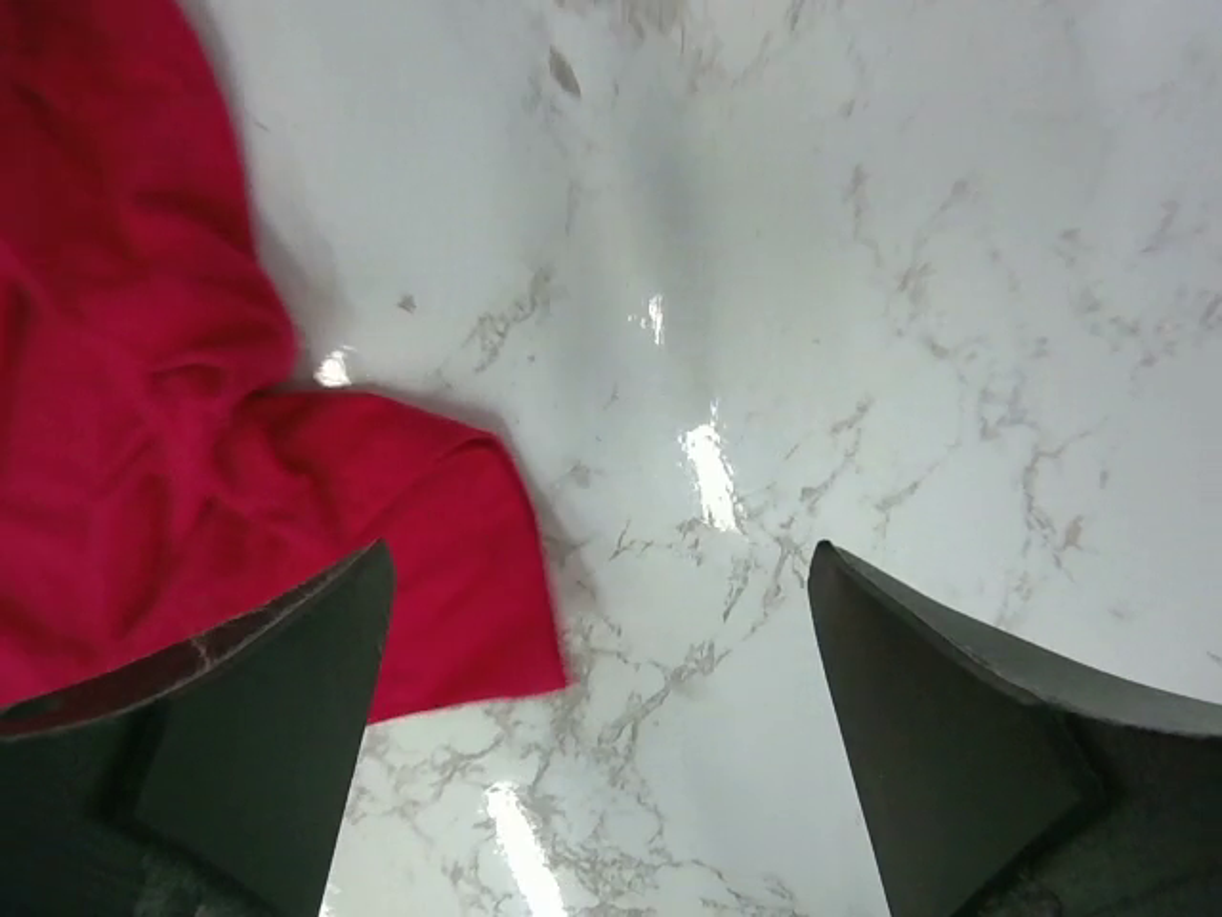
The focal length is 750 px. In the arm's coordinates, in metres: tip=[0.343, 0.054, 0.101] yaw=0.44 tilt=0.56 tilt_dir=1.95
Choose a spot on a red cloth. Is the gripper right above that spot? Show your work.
Red cloth: pixel (176, 495)
Going straight down, the gripper lands at: (589, 434)
Offset right in the image ≈ -0.126 m
Offset up in the image ≈ -0.011 m
Image right, in the arm's axes = (cos(yaw), sin(yaw)) = (cos(0.44), sin(0.44)) = (0.905, 0.426)
Image up, in the arm's axes = (-sin(yaw), cos(yaw)) = (-0.426, 0.905)
Move = offset right · image right + offset up · image up = -0.126 · (0.905, 0.426) + (-0.011) · (-0.426, 0.905) = (-0.109, -0.064) m
New position = tip + move = (0.343, 0.054) + (-0.109, -0.064) = (0.234, -0.010) m
Distance to move = √((-0.109)² + (-0.064)²) = 0.126 m
Lined up (within 0.02 m)? 0.126 ≥ 0.02, so no
